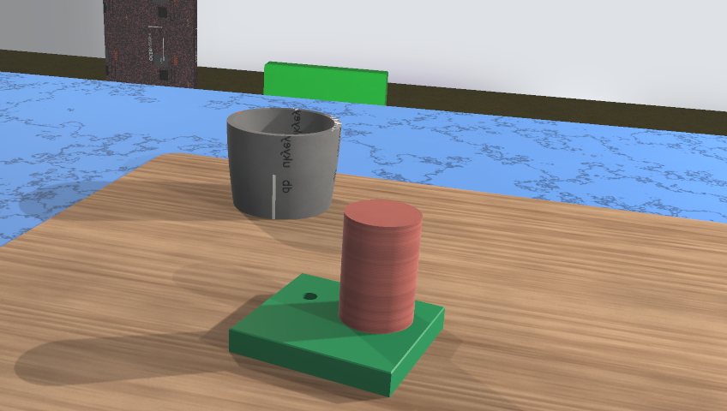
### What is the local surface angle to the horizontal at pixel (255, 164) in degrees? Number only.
86

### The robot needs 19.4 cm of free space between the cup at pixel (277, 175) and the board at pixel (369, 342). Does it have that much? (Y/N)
N.

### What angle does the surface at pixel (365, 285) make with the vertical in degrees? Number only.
0

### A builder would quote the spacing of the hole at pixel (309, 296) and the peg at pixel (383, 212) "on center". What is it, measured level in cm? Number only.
3.4

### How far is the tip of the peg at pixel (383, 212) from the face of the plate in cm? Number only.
4.8

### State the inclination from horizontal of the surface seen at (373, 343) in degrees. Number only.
0

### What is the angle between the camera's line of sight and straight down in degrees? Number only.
70

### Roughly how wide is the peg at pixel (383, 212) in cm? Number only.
3.3

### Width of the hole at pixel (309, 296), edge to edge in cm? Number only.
0.7

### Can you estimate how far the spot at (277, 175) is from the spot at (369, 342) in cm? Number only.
16.9

